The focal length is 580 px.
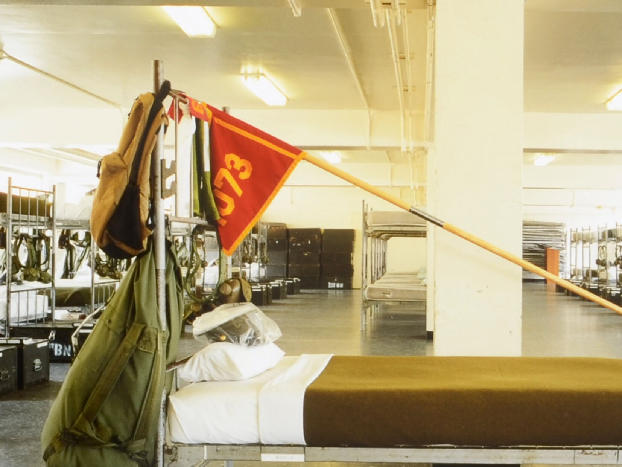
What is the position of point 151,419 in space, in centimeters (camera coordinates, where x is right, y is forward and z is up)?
(-74, 290, -88)

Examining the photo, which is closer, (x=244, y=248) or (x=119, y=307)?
(x=119, y=307)

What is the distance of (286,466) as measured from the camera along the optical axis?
3.89 meters

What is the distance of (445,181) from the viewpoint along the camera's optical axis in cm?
381

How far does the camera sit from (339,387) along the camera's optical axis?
2.84 meters

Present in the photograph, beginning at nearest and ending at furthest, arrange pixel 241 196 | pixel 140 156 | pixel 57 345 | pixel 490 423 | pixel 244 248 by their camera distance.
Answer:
pixel 490 423
pixel 140 156
pixel 241 196
pixel 57 345
pixel 244 248

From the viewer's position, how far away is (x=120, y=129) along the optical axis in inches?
452

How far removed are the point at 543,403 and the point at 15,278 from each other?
7750 mm

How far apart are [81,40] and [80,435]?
245 inches

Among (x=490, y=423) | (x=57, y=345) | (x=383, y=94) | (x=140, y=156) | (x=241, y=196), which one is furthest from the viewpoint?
(x=383, y=94)

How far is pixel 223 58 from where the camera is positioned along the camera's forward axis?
833 cm

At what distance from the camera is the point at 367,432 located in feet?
8.94

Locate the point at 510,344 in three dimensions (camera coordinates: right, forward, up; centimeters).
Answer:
(132, 370, -74)

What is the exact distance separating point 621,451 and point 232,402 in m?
1.87

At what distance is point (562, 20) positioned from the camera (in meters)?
6.15

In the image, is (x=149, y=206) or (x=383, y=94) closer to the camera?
(x=149, y=206)

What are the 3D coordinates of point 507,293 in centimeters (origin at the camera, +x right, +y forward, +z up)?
(131, 370, -40)

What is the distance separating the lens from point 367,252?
1195cm

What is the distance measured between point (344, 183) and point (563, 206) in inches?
334

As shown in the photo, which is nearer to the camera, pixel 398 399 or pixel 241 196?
pixel 398 399

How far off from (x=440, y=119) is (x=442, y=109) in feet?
0.22

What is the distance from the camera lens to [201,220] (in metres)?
3.53

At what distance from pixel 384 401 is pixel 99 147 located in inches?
431
